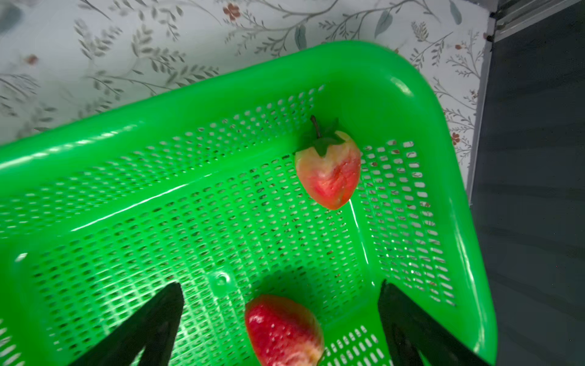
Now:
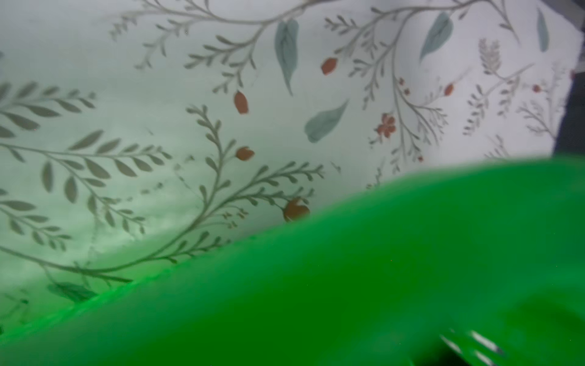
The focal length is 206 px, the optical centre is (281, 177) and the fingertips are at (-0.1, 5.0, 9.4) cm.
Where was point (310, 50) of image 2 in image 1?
[313, 39]
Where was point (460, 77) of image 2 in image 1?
[402, 44]
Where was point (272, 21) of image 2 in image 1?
[292, 27]
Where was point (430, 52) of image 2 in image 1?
[380, 33]
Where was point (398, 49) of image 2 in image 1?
[360, 33]
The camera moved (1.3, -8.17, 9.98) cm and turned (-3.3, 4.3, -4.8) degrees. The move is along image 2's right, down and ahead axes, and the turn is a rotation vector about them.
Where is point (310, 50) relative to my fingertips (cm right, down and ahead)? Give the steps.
Match in image 1: (313, 39)
Lens distortion: small, but non-square pixels can throw off triangulation
Depth by eye ≈ 10.9 cm
Right of the camera ≈ 1.5 cm
Down from the camera ≈ -6.3 cm
Offset = (right, down, depth) - fingertips = (1.5, -6.3, 10.9) - (-0.1, 5.0, 9.4) = (1.6, -11.3, 1.5) cm
If I closed now, would that point be between the fingertips? no
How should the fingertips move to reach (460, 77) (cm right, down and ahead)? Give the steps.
Match in image 1: (402, 44)
Lens distortion: small
Corrected for the turn = (402, 44) rotated by (3.3, -4.3, 4.8) degrees = (397, 43)
Parallax in x = 397 - 460 = -63 px
Pixels from centre = 397 - 281 = 116 px
Depth = (focal length * move right - pixels from centre * move ahead) / parallax = (206 * 1.3 - 116 * 9.98) / (-63) = (267.8 - 1157.68) / (-63) = -889.88 / (-63) = 14.1 cm
Right of the camera ≈ 12.3 cm
Down from the camera ≈ -6.5 cm
Offset = (right, down, depth) - fingertips = (12.3, -6.5, 14.1) - (-0.1, 5.0, 9.4) = (12.4, -11.5, 4.7) cm
If I closed now, would that point be between the fingertips? no
